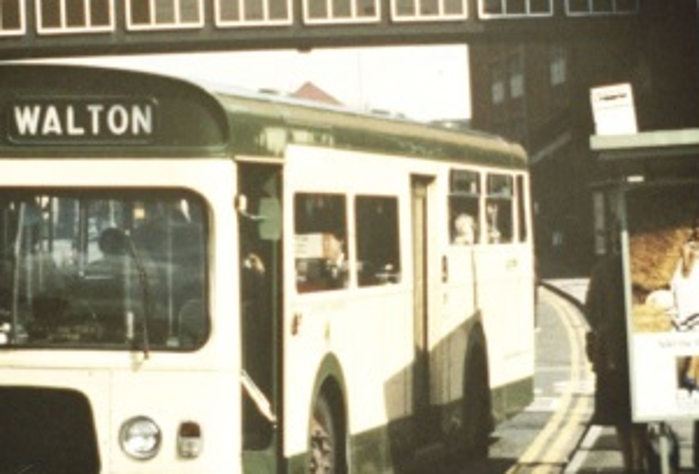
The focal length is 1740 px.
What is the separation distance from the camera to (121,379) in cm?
963

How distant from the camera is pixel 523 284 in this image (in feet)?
58.7

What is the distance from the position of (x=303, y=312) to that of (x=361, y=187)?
1707 mm

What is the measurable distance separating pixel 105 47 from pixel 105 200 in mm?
45390

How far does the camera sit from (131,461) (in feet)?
31.6

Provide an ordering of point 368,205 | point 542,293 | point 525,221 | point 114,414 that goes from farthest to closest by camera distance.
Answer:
point 542,293
point 525,221
point 368,205
point 114,414

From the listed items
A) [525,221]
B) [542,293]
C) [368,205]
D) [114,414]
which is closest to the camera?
[114,414]

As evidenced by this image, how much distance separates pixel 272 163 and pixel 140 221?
1074 mm

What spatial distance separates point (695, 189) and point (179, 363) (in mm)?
5047

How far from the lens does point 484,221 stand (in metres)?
16.0

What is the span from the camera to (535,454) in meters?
16.3

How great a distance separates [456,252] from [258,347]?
15.2 feet

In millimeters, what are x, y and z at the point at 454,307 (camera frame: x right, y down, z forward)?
(876, 594, 14669)

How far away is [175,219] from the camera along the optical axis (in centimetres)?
977

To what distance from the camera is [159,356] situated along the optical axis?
31.6 ft

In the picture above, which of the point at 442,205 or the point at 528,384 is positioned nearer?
the point at 442,205

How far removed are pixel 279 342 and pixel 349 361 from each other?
4.78ft

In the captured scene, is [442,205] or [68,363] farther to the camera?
[442,205]

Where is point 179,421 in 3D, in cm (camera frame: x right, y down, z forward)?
(-94, 102, 960)

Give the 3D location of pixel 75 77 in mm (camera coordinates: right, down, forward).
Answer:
(-1586, -921, 9967)

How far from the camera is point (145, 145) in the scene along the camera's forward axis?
32.2 feet

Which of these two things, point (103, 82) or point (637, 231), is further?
point (637, 231)

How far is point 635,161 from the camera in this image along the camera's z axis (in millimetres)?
13369
